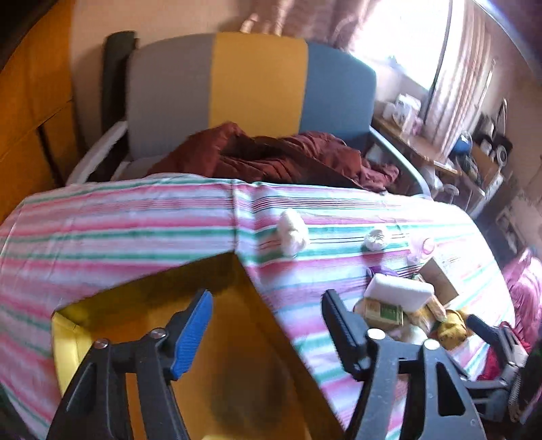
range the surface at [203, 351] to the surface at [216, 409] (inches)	2.9
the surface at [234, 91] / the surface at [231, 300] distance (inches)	30.6
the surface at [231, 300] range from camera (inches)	10.1
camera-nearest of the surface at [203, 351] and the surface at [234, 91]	surface at [203, 351]
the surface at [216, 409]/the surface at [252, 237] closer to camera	surface at [216, 409]
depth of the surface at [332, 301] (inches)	3.8
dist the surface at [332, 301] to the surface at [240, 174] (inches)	16.5
